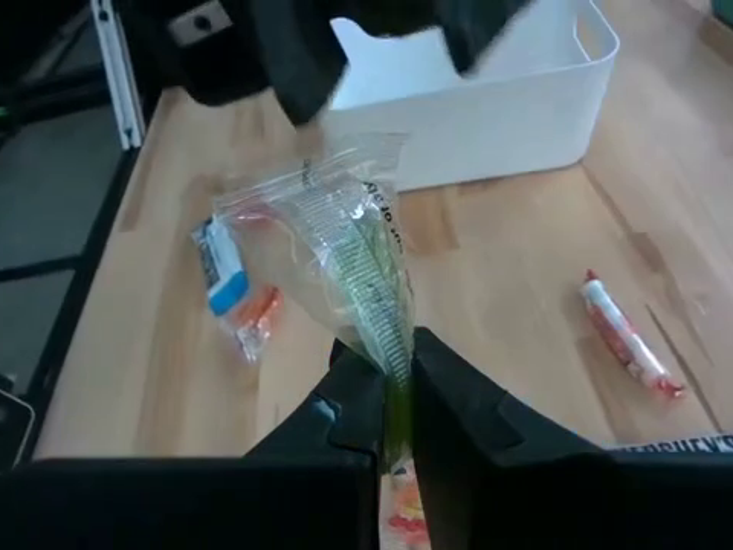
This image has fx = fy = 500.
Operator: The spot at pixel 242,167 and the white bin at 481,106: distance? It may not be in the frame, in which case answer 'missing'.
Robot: About 8.7 inches.
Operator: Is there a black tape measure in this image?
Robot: Nope
